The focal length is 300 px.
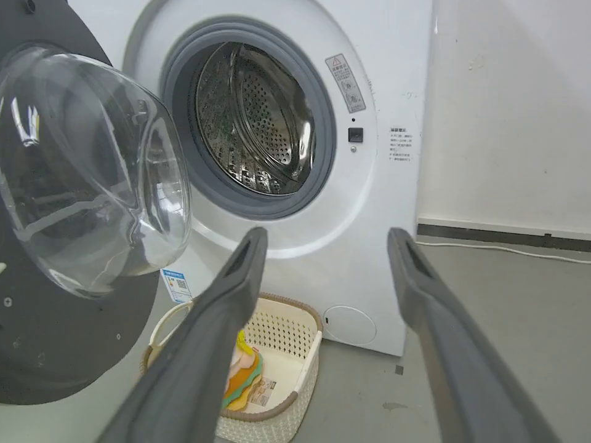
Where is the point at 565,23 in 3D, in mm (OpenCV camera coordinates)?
(631, -465, 627)

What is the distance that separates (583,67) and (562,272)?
53.9cm

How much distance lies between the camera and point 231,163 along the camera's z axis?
73.0 centimetres

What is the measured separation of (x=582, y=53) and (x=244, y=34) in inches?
31.41

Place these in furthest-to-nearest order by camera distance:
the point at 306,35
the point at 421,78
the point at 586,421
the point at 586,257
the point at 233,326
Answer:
the point at 586,257
the point at 586,421
the point at 306,35
the point at 421,78
the point at 233,326

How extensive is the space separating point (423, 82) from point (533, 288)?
71.3cm

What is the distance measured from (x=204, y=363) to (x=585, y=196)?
1104 mm

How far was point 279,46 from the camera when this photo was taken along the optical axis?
1.394 ft

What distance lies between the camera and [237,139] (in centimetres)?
75.9

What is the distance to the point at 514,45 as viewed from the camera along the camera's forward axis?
0.69 metres

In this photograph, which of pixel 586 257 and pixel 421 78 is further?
pixel 586 257

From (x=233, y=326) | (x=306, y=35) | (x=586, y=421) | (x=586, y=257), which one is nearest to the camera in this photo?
(x=233, y=326)

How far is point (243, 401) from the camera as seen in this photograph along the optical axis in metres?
0.57

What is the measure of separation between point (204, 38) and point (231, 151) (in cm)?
29.0

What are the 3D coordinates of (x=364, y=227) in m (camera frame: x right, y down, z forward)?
(0.113, 0.010, 0.489)

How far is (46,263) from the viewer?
28.4 centimetres

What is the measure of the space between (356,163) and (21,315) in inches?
16.43

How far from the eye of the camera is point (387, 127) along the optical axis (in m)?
0.40

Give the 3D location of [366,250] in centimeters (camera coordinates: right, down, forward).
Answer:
(12.1, 4.9, 50.9)

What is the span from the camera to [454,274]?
844 millimetres

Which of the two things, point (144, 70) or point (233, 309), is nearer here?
point (233, 309)

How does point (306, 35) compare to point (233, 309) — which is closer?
point (233, 309)

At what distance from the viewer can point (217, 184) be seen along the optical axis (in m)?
0.64
